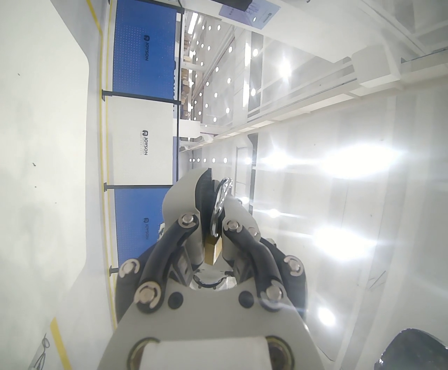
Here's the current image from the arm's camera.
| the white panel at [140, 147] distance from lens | 2.72 m |
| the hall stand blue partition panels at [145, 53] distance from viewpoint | 2.50 m |
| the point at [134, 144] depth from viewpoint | 2.68 m |
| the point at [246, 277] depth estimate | 0.08 m |
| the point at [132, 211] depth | 2.83 m |
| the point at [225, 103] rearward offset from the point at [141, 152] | 3.60 m |
